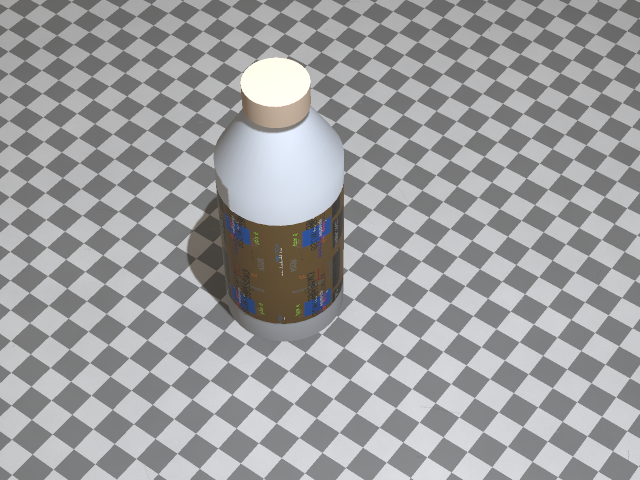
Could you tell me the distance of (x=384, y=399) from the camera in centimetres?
68.9

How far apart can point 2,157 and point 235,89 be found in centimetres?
13.7

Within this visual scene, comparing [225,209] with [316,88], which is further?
[316,88]

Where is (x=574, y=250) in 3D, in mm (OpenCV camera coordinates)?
(133, 5, 746)

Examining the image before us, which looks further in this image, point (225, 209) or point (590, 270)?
point (590, 270)

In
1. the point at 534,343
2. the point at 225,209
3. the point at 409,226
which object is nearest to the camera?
the point at 225,209

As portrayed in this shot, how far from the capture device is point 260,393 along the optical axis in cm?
69.2

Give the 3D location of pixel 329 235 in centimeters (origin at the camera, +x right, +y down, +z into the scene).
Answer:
(0.4, -0.2, 66.4)

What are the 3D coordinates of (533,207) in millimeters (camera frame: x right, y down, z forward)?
(114, -17, 765)

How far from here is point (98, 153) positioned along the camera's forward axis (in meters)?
0.793

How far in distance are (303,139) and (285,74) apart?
2.9 cm

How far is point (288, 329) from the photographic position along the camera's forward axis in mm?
703

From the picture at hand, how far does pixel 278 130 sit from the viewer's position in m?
0.618

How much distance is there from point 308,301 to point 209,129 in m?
0.157

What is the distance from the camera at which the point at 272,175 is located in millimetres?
626

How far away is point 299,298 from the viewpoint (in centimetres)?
68.6

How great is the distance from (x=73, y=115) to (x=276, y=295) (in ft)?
0.660

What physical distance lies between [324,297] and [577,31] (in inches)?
10.46

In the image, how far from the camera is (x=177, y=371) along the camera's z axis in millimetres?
700

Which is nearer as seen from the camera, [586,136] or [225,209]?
[225,209]

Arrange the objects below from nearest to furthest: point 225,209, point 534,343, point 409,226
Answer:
1. point 225,209
2. point 534,343
3. point 409,226

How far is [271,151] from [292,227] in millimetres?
40

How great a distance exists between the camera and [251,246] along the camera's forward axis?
658mm
